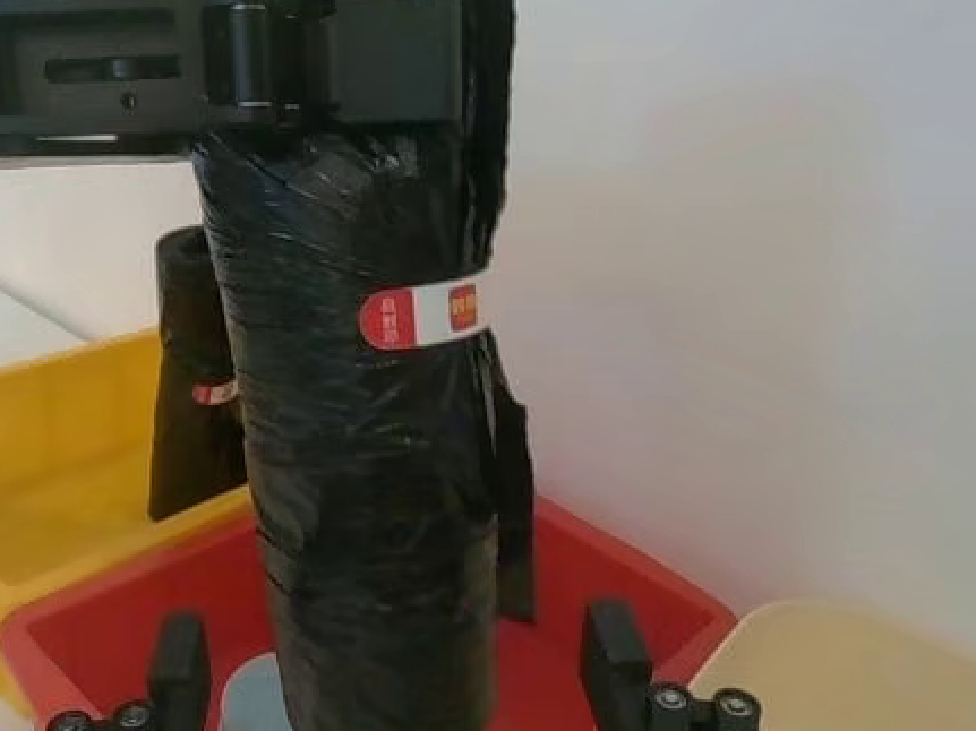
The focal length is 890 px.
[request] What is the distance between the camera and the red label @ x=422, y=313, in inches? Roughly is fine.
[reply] 6 inches
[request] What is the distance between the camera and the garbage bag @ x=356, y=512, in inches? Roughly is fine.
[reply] 6 inches
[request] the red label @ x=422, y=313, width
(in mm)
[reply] 11 millimeters
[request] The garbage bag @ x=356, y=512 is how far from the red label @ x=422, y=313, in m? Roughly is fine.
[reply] 0.04 meters
